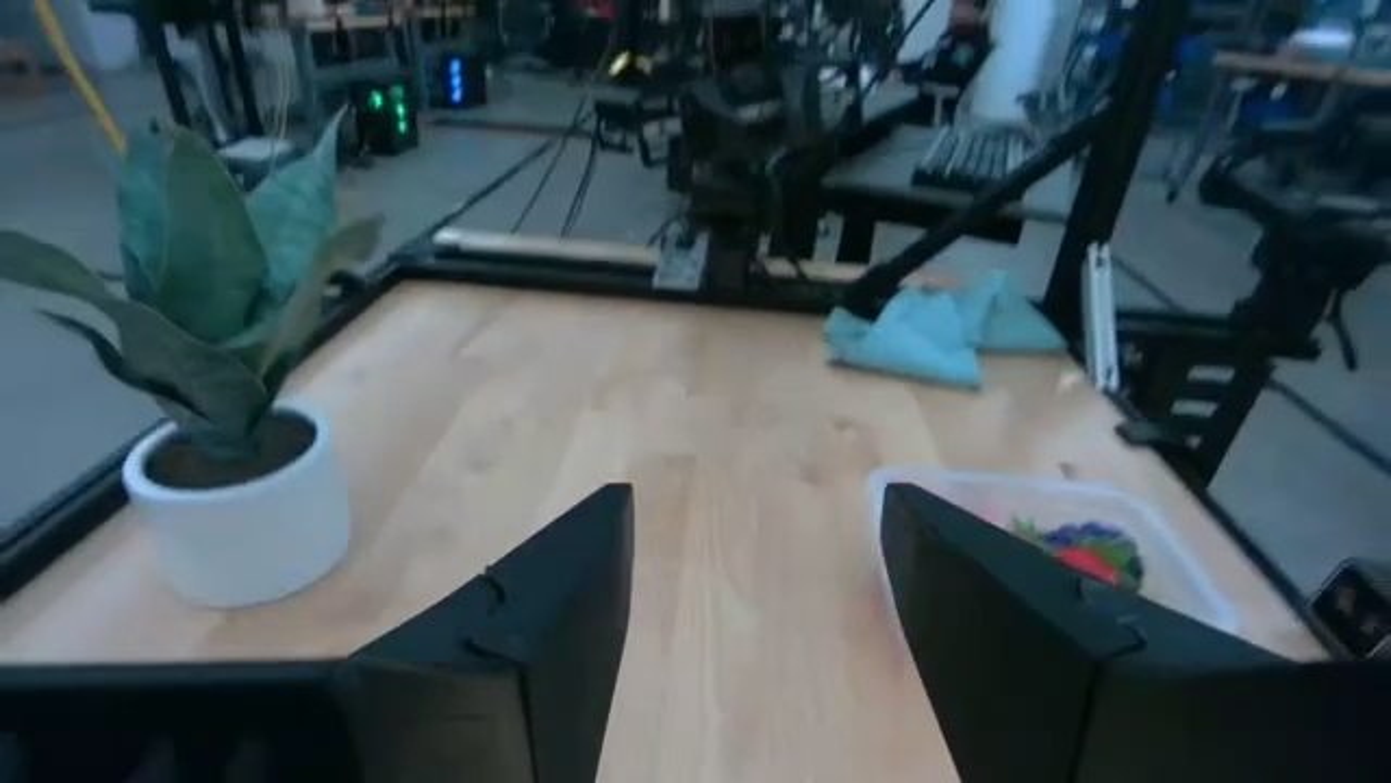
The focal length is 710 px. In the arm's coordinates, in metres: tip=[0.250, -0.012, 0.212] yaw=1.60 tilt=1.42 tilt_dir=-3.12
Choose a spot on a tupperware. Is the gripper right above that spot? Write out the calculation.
Tupperware: pixel (1087, 542)
Spot straight below the gripper: below the image
Gap right in the image ≈ 0.208 m
Gap up in the image ≈ 0.208 m
Image right, in the arm's axes = (cos(yaw), sin(yaw)) = (cos(1.60), sin(1.60)) = (-0.029, 1.000)
Image up, in the arm's axes = (-sin(yaw), cos(yaw)) = (-1.000, -0.029)
Move = gap right · image right + gap up · image up = 0.208 · (-0.029, 1.000) + 0.208 · (-1.000, -0.029) = (-0.214, 0.202) m
Target = tip + move = (0.250, -0.012) + (-0.214, 0.202) = (0.036, 0.190) m
Distance to move = √((-0.214)² + 0.202²) = 0.294 m
Lined up (within 0.02 m)? 0.294 ≥ 0.02, so no
